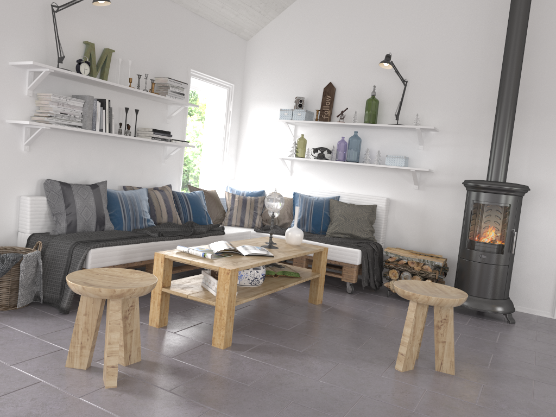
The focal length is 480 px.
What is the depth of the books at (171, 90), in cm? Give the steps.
Opposite edges: (157, 88), (184, 91)
Real size ≈ 27.0 cm
Size in pixels = √((184 − 157)² + (91 − 88)²) = 27 px
Distance from the camera = focal length × real size / size in pixels = 480 × 27.0 / 27 = 480.0 cm
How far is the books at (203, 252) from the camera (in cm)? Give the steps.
Opposite edges: (178, 245), (227, 256)
Real size ≈ 34.2 cm
Size in pixels = √((227 − 178)² + (256 − 245)²) = 50 px
Distance from the camera = focal length × real size / size in pixels = 480 × 34.2 / 50 = 328.3 cm
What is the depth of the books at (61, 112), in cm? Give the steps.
Opposite edges: (35, 110), (81, 116)
Real size ≈ 36.2 cm
Size in pixels = √((81 − 35)² + (116 − 110)²) = 46 px
Distance from the camera = focal length × real size / size in pixels = 480 × 36.2 / 46 = 377.7 cm
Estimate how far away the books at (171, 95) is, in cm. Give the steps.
Opposite edges: (154, 92), (184, 97)
Real size ≈ 29.9 cm
Size in pixels = √((184 − 154)² + (97 − 92)²) = 30 px
Distance from the camera = focal length × real size / size in pixels = 480 × 29.9 / 30 = 478.4 cm
